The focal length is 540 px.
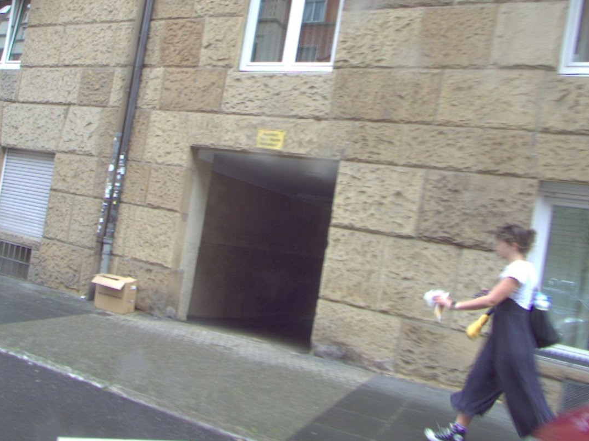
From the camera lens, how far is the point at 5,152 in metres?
9.13

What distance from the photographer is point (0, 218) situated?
357 inches

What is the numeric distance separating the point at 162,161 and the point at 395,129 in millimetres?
3286

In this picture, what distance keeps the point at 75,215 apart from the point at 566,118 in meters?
6.65

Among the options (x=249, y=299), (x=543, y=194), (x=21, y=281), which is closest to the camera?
(x=543, y=194)

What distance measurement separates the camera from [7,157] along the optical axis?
30.0ft

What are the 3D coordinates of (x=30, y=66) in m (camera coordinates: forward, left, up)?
(8.98, 4.61, 2.60)

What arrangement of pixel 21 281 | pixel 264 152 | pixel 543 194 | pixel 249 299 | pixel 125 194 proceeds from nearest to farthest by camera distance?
pixel 543 194 < pixel 264 152 < pixel 125 194 < pixel 21 281 < pixel 249 299

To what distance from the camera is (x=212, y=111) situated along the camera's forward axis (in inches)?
290

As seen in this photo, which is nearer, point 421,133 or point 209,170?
point 421,133

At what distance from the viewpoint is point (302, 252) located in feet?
43.9

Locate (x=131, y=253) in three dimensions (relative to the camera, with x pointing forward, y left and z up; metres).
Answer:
(7.71, 2.38, -0.47)

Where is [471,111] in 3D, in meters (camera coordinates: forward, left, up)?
(6.11, -1.86, 1.12)

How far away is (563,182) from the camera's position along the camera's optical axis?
226 inches

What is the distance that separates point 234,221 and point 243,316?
2.07m

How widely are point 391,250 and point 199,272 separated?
13.3 ft

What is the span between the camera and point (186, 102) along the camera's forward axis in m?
7.54

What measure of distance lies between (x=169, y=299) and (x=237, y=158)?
2.30m

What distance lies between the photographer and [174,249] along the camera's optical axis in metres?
7.46

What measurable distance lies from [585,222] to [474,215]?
1228 mm

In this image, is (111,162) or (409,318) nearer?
(409,318)

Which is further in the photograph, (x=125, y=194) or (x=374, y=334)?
(x=125, y=194)

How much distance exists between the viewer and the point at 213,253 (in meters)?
9.57
